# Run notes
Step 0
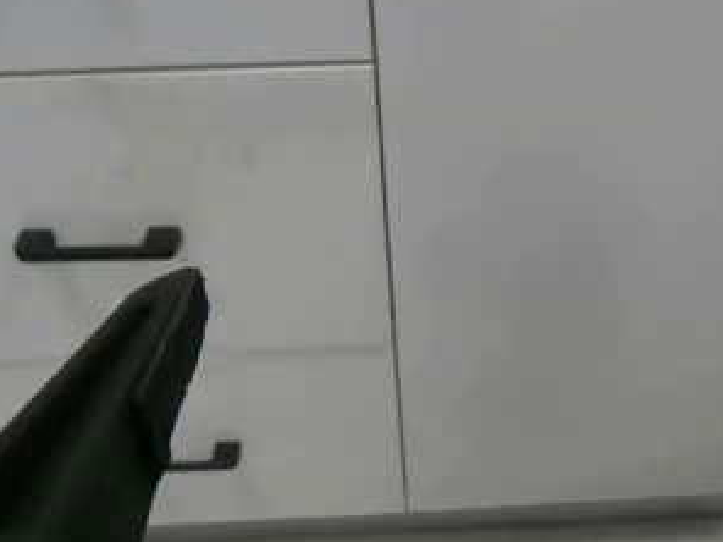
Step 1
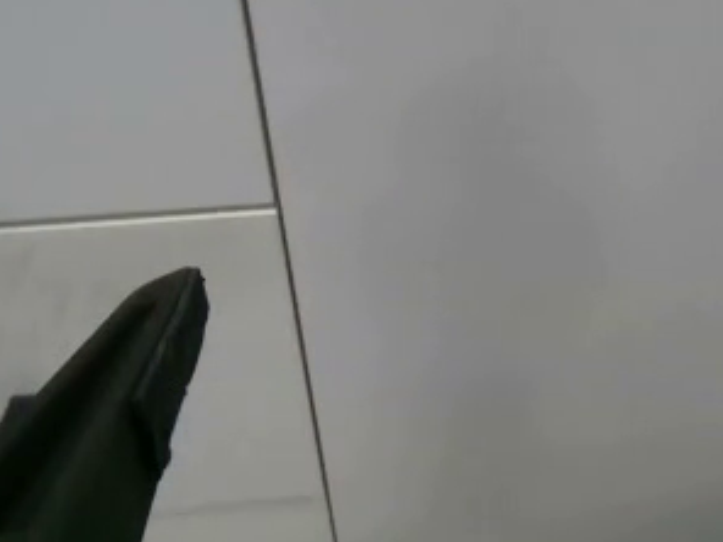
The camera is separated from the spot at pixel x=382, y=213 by 15 inches.
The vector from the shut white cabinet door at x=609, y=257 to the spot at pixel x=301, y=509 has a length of 10 inches.
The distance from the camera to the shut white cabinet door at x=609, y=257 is 16 inches.
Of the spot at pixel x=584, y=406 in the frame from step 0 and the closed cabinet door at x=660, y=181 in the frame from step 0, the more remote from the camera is the spot at pixel x=584, y=406 in the frame from step 0.
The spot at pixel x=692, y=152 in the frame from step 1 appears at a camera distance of 14 inches.
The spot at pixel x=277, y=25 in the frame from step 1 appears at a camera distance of 13 inches.
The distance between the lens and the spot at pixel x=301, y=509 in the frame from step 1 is 20 inches.
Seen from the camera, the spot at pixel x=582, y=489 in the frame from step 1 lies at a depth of 20 inches.
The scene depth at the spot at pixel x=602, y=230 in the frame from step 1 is 15 inches.
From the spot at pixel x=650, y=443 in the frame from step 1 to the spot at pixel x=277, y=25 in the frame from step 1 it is 13 inches.
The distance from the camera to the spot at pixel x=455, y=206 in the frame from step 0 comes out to 20 inches.
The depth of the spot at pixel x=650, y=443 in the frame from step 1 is 19 inches.
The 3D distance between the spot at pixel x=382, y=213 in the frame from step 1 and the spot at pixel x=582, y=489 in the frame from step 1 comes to 10 inches.
